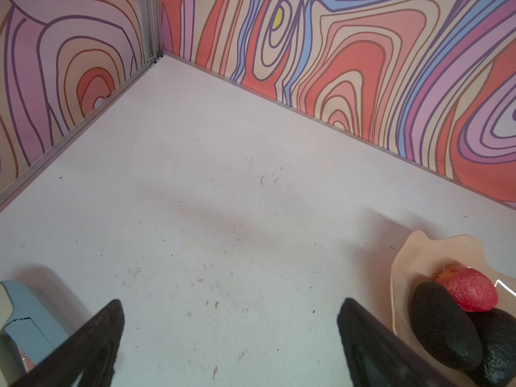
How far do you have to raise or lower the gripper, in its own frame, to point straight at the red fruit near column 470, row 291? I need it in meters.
Down: 0.151 metres.
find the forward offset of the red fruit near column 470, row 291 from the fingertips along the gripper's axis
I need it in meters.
0.132 metres.
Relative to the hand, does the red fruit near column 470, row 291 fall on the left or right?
Right.
